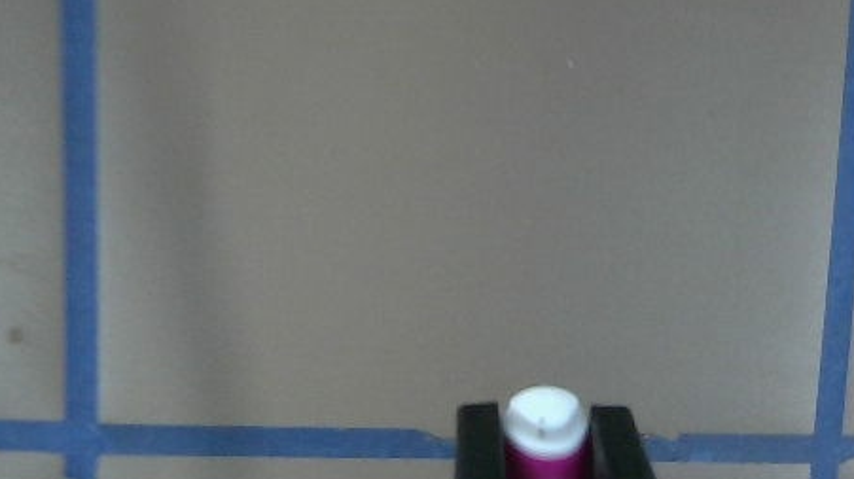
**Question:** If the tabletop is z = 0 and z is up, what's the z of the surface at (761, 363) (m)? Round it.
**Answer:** Its height is 0.00 meters.

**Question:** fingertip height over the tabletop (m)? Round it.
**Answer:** I'd estimate 0.12 meters.

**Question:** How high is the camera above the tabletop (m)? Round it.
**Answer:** It's 0.27 meters up.

